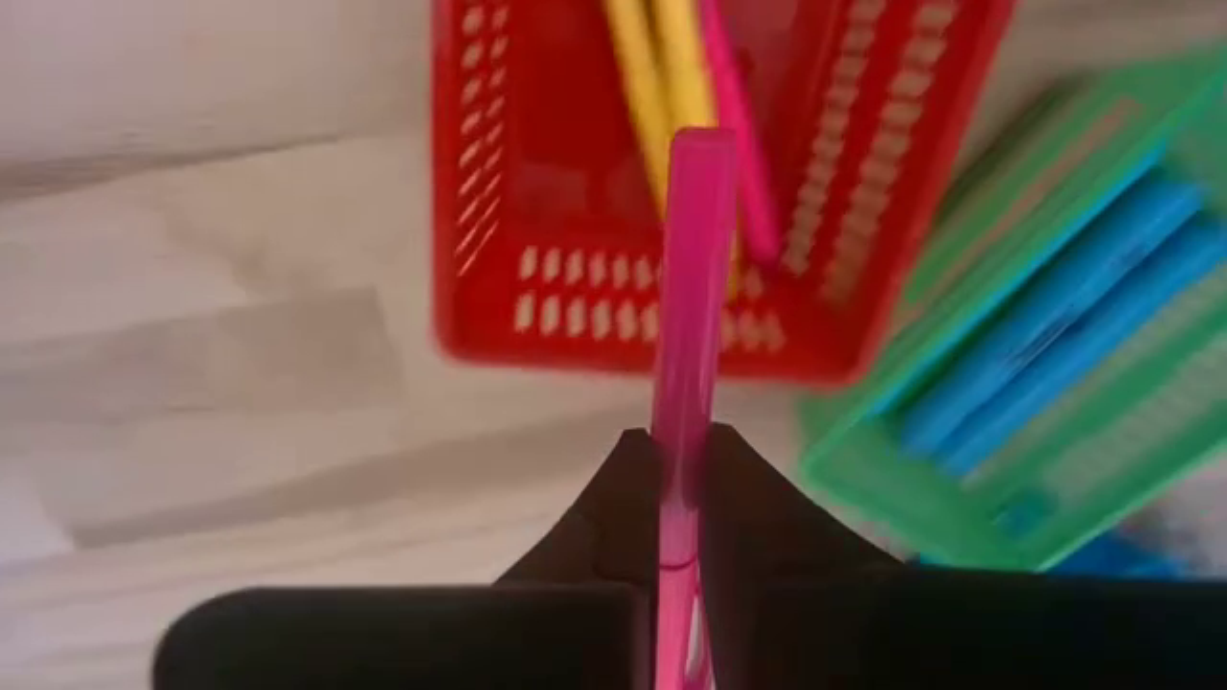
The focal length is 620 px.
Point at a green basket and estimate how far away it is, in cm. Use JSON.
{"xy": [1132, 428], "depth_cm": 21.0}
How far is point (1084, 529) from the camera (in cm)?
21.0
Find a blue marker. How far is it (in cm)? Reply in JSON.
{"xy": [1157, 207], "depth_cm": 19.5}
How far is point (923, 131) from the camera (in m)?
0.143
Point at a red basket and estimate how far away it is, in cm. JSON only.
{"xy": [863, 68], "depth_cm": 16.1}
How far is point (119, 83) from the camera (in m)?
0.167
